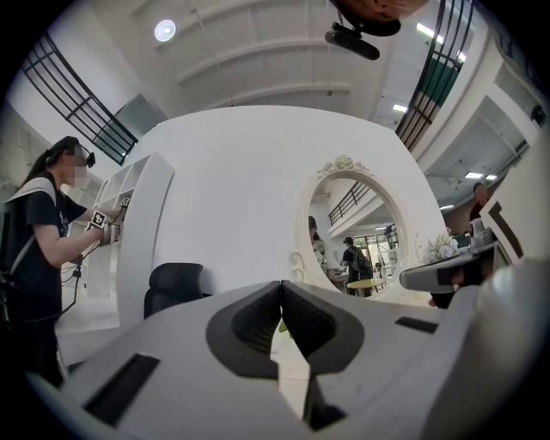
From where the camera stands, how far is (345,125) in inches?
30.87

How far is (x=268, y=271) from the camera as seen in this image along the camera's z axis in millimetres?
536

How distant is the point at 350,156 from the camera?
2.189 feet

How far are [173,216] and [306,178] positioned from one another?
2.954 feet

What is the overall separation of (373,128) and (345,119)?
0.236 meters

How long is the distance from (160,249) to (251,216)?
69.2 centimetres

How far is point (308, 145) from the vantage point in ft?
2.456

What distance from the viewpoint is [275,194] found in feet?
2.164

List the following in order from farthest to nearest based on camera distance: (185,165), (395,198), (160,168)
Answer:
(185,165) > (160,168) > (395,198)

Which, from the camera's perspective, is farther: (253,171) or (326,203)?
(253,171)

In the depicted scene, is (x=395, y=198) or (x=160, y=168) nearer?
(x=395, y=198)

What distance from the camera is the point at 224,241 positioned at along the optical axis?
0.622 metres

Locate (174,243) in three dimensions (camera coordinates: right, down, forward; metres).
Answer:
(-0.646, 0.158, 0.680)

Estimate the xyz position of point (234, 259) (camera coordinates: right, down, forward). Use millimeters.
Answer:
(-204, 193, 583)

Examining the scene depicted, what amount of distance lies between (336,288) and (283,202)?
0.441m

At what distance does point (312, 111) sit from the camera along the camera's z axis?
915mm

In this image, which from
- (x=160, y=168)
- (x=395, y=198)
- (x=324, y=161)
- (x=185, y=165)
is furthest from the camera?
(x=185, y=165)

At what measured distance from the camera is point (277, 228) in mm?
596

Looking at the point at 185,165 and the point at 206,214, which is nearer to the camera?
the point at 206,214

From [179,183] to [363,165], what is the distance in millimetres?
1280

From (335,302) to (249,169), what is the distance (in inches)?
31.56

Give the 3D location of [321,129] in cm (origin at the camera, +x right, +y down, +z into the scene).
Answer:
(31.9, -64.0, 79.5)

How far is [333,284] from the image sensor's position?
1.421 feet
